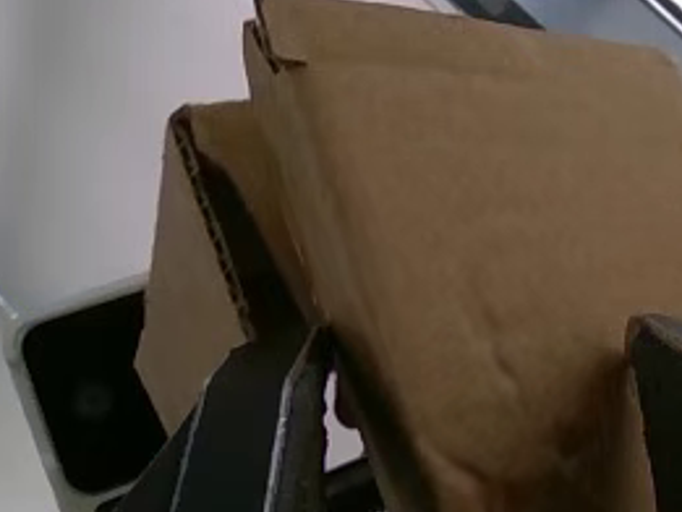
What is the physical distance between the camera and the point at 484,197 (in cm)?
10.9

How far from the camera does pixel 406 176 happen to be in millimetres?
106

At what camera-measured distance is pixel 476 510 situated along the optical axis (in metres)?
0.091

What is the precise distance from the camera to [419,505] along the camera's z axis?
0.093 metres

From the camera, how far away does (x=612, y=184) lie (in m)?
0.121

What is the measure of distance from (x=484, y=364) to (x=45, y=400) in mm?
141

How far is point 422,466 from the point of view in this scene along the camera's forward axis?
92mm

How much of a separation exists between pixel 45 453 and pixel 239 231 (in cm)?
11.9

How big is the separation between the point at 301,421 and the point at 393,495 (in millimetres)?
20

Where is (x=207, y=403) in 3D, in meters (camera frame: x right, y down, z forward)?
(-0.010, 0.011, 0.079)

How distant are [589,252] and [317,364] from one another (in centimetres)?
3.8

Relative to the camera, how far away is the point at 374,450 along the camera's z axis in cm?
9.8

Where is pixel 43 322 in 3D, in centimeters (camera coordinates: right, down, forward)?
(-6.2, 1.4, 21.9)

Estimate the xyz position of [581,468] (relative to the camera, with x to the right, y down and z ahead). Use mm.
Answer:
(23, 21, 96)

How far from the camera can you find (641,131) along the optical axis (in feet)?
0.424

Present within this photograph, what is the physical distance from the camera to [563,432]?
98 millimetres
